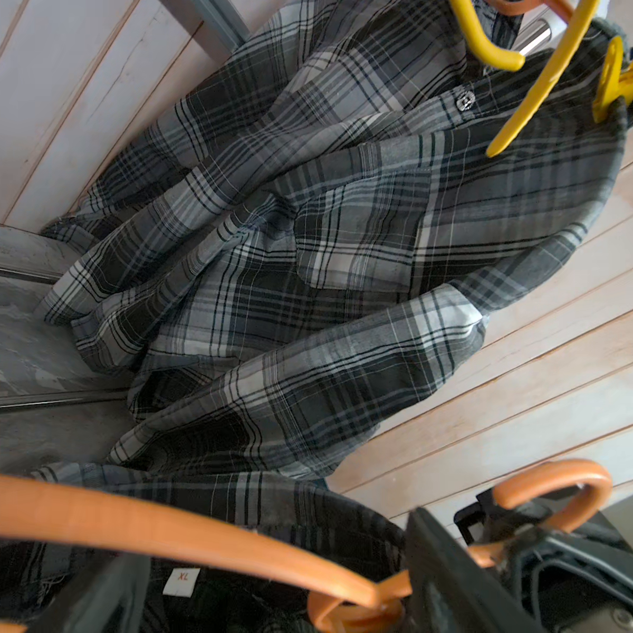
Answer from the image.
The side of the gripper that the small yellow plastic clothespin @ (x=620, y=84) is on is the right.
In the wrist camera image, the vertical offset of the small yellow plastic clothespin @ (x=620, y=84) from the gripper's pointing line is 11.1 cm up.
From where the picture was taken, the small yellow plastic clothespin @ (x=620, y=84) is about 20.4 cm away.
